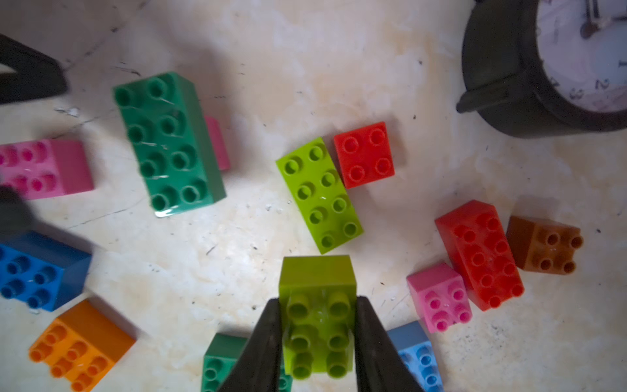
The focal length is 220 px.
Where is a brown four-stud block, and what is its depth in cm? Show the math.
Position in the image: (543, 244)
Endpoints: (541, 272), (547, 219)
Apparent size = √((547 - 541)² + (272 - 219)²) = 53 px
Real size ≈ 3.3 cm
Distance = focal length × real size / apparent size = 220 × 3.3 / 53 = 13.7 cm
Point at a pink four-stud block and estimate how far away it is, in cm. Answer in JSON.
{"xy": [438, 295], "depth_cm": 14.9}
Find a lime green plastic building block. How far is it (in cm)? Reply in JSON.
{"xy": [318, 274], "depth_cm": 9.4}
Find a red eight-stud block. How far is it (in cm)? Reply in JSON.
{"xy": [478, 254], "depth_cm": 14.4}
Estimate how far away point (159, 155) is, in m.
0.112
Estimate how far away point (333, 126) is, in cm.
15.0
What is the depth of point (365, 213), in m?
0.159
